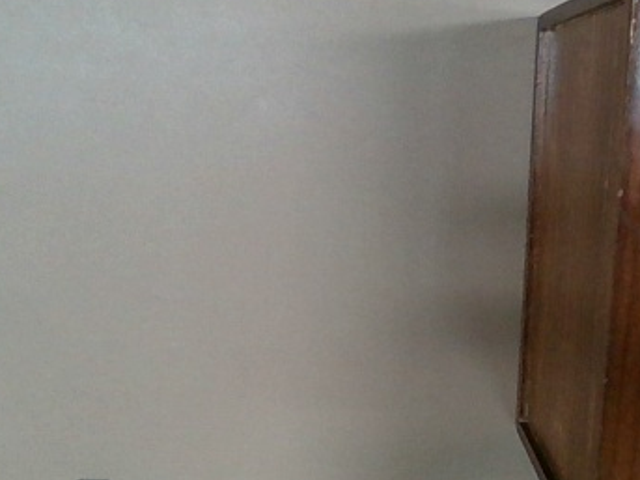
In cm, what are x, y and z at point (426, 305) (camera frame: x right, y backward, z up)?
(9.0, -60.9, -5.5)

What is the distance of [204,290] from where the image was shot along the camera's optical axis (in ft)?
2.033

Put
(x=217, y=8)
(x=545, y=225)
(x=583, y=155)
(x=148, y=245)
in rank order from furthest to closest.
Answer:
(x=148, y=245) → (x=217, y=8) → (x=545, y=225) → (x=583, y=155)

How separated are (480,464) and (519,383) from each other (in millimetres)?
83

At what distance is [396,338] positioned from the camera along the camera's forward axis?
2.021ft

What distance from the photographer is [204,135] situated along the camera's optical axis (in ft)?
1.955

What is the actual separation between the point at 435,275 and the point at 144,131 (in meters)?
0.266

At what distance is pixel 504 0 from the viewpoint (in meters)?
0.560

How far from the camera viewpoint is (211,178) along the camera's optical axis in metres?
0.602

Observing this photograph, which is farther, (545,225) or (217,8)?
(217,8)

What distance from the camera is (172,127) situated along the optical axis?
0.597 metres

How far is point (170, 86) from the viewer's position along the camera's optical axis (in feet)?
1.938

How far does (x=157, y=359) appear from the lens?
63.3cm

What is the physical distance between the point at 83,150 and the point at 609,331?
0.432m

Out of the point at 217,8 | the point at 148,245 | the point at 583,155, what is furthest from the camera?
the point at 148,245

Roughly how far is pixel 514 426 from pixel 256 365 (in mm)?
231

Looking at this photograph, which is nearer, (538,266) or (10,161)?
(538,266)

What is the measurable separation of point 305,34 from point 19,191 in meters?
0.269

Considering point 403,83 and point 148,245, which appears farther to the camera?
point 148,245

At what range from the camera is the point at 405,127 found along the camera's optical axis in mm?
583

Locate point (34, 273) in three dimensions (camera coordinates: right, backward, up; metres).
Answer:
(-0.240, -0.626, -0.028)

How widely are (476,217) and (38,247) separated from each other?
36.7cm

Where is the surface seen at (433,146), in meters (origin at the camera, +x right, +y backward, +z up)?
(0.093, -0.584, 0.076)
